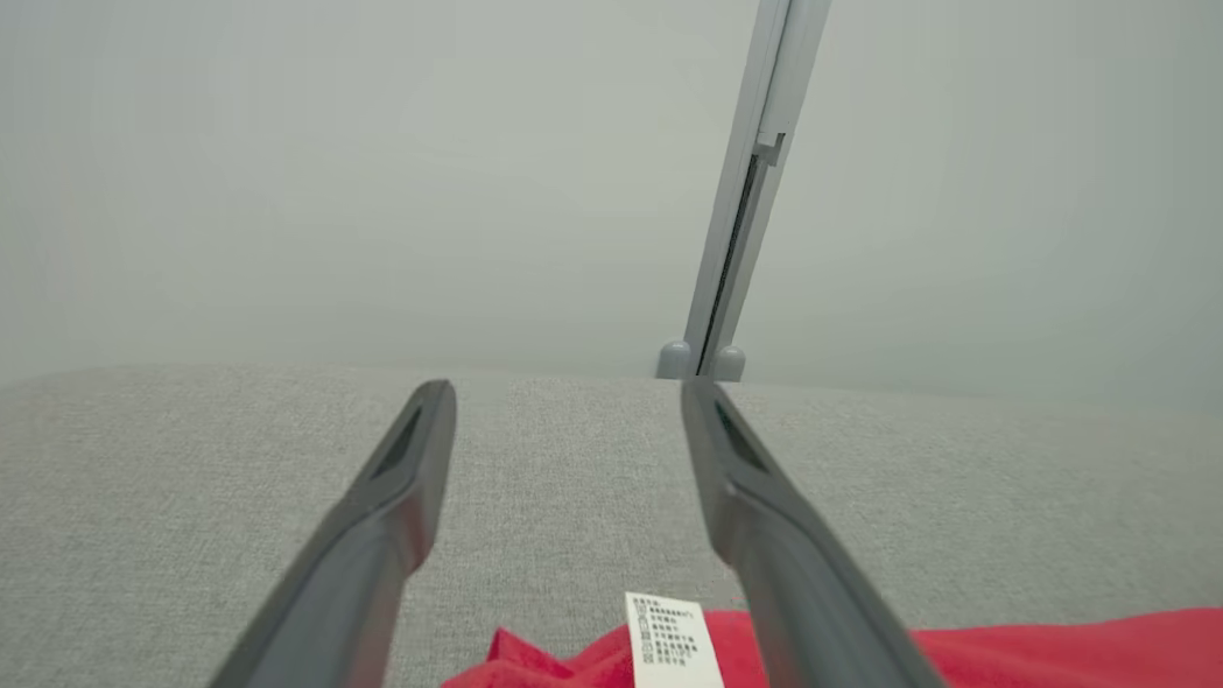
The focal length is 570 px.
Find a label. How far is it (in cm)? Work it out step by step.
Location: (670, 645)
Endpoints: (632, 651), (711, 641)
Apparent size = √((711 − 632)² + (651 − 641)²) = 80 px
Real size ≈ 2.5 cm
Distance = focal length × real size / apparent size = 570 × 2.5 / 80 = 17.8 cm
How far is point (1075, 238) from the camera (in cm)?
70.8
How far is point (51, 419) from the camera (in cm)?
30.9
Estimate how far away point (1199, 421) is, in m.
0.472
